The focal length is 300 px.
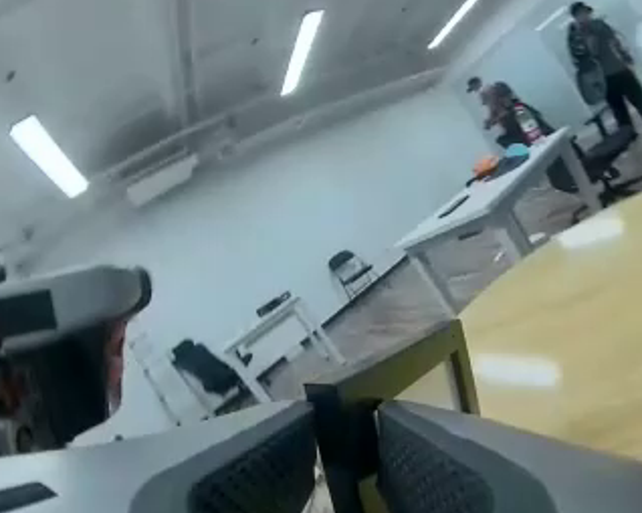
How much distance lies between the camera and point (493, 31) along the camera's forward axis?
14.083 feet

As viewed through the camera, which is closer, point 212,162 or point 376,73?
point 212,162

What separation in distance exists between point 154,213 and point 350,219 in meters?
2.94

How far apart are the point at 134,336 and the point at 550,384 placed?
455.8cm

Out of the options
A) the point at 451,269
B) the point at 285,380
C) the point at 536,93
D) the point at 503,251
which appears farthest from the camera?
the point at 536,93

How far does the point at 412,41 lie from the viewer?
209.16 inches

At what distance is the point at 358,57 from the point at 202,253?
14.033 feet

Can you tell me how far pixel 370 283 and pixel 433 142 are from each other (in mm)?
3137

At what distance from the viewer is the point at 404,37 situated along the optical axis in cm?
522.4

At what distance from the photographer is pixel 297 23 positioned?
11.716 feet

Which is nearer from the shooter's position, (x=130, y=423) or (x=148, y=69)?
(x=148, y=69)

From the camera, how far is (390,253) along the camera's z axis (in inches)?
194.39

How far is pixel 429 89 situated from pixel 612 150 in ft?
17.50

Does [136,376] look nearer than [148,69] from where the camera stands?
No

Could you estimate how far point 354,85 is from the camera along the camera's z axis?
4977 millimetres

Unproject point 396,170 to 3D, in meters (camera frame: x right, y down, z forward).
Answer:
(1.339, -1.542, 5.239)

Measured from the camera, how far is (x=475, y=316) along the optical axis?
439mm

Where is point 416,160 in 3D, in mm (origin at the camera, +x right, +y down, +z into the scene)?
(1770, -1799, 5377)

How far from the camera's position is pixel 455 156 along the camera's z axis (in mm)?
5629

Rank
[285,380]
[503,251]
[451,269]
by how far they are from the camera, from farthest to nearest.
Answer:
[285,380] > [451,269] > [503,251]

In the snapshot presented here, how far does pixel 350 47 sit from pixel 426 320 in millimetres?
4892

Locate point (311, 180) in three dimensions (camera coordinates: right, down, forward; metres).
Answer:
(-0.155, -1.208, 4.806)

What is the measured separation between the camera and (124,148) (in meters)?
3.46
